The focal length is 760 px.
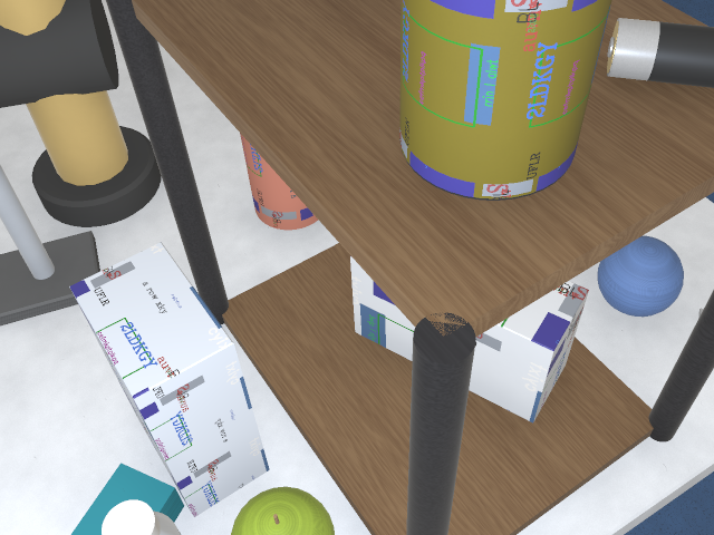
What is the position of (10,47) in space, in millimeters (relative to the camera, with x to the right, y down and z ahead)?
(-272, -173, 596)

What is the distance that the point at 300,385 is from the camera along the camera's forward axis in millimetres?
594

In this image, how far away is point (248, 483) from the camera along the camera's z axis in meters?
0.555

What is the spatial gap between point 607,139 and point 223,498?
14.71 inches

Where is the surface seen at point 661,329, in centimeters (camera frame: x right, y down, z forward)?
(25.2, 5.1, 63.1)

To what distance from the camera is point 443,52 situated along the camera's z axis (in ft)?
0.849

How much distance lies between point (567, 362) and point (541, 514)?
0.125 meters

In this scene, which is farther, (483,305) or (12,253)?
(12,253)

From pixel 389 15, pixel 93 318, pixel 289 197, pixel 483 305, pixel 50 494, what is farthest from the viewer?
pixel 289 197

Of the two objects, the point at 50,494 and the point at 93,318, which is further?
the point at 50,494

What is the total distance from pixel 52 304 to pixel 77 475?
0.163 metres

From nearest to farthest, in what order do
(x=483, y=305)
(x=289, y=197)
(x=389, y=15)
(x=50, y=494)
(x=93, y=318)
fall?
(x=483, y=305)
(x=389, y=15)
(x=93, y=318)
(x=50, y=494)
(x=289, y=197)

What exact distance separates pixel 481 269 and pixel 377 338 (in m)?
0.332

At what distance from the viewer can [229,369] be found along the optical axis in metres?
0.450

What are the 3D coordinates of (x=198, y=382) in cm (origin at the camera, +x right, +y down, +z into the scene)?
(-9.2, 6.7, 44.0)

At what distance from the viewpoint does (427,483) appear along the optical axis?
33.0cm

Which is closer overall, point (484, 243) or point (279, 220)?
point (484, 243)

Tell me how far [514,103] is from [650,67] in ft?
0.362

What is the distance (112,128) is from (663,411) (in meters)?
0.525

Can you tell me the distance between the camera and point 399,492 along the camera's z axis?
53.5 cm

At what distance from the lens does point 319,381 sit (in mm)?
595

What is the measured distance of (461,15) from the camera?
24.4cm

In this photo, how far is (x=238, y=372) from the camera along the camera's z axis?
0.458 meters
